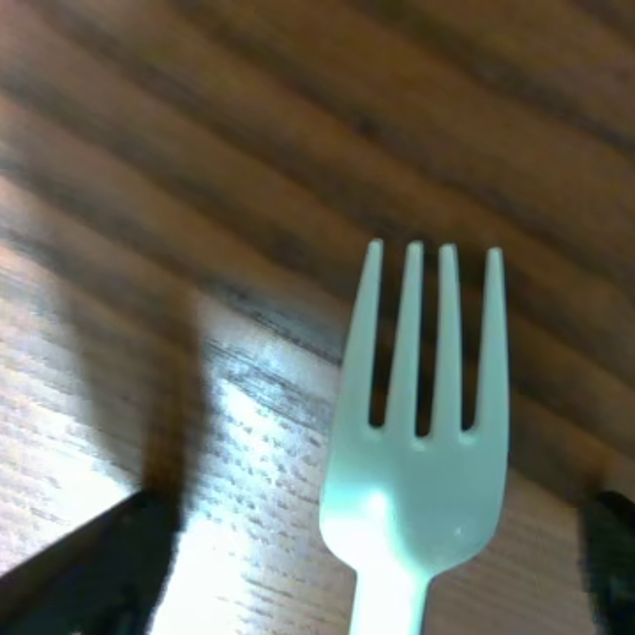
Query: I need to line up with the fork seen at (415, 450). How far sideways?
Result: 0.7 centimetres right, roughly.
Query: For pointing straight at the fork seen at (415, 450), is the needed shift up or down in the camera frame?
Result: Move up in the image.
